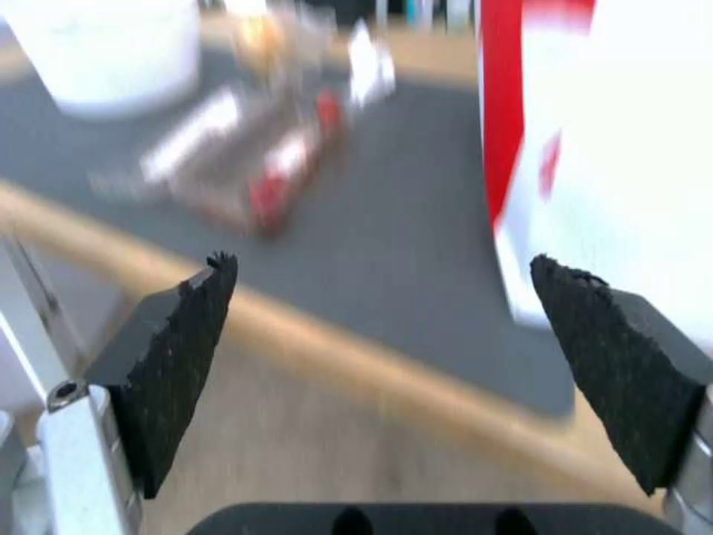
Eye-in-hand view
<question>When you look at this picture and think about how far things are from the camera, which would you say is nearer, the surface at (245,360) or the surface at (293,293)?
(a) the surface at (293,293) (b) the surface at (245,360)</question>
<answer>(a) the surface at (293,293)</answer>
<question>Distance of the surface at (310,445) from the lens?
(a) 101.0 cm (b) 59.3 cm</question>
<answer>(a) 101.0 cm</answer>
<question>What distance is there between the surface at (170,497) and the surface at (40,235)?
(a) 52.3 cm (b) 79.7 cm</question>
<answer>(b) 79.7 cm</answer>
<question>The surface at (599,391) — depth?
(a) 9.4 cm (b) 6.2 cm</question>
<answer>(a) 9.4 cm</answer>
<question>Would the surface at (40,235) be farther from the viewpoint than the surface at (170,497)?
(a) No (b) Yes</question>
<answer>(a) No</answer>
<question>I want to know how far the surface at (123,141) is from the camera.
(a) 40.9 cm (b) 66.4 cm</question>
<answer>(a) 40.9 cm</answer>
<question>how far away is the surface at (245,360) from the surface at (293,293)
(a) 100.9 cm (b) 383.3 cm (c) 196.7 cm</question>
<answer>(a) 100.9 cm</answer>
